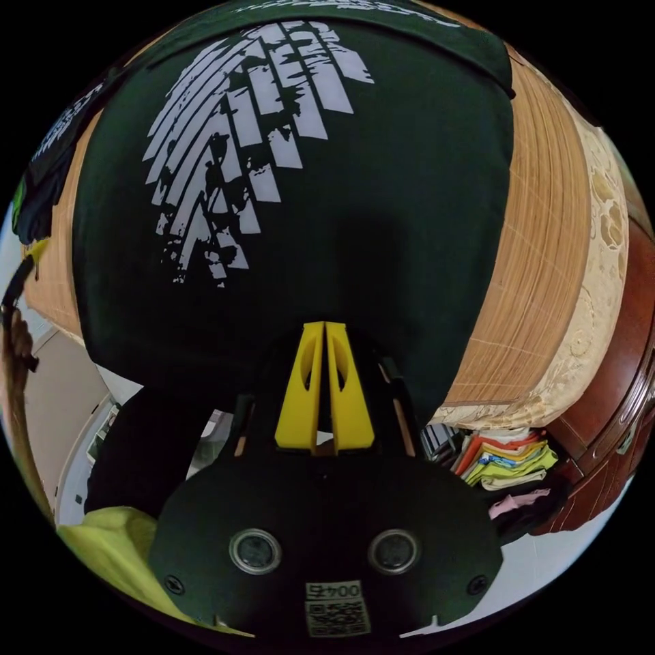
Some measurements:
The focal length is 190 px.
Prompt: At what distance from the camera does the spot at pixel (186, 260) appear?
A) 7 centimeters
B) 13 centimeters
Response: B

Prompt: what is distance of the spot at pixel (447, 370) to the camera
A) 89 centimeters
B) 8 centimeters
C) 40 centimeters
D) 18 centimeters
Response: D

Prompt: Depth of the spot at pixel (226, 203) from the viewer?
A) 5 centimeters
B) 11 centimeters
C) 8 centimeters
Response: B

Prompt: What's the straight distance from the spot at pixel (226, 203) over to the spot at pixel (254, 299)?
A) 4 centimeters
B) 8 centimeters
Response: B

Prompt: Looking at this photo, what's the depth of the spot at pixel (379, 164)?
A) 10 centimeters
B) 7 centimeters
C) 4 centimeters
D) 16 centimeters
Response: A

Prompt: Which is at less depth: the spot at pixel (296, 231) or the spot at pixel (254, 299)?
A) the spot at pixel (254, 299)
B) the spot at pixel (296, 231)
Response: B

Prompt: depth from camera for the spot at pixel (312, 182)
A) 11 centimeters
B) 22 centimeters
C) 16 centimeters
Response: A

